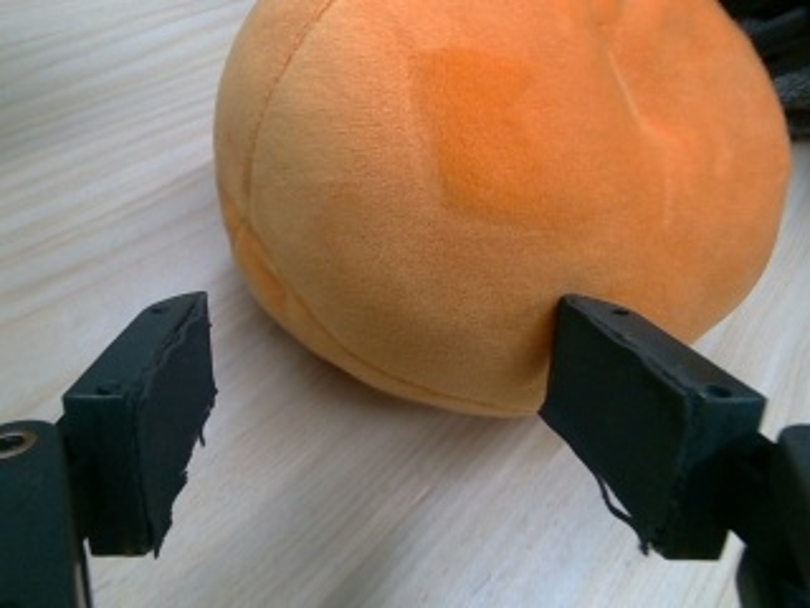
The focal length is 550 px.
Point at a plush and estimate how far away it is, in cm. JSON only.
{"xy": [492, 155], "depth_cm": 10.6}
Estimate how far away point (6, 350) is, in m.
0.140
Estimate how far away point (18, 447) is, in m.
0.064
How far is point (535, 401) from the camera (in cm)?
11.3
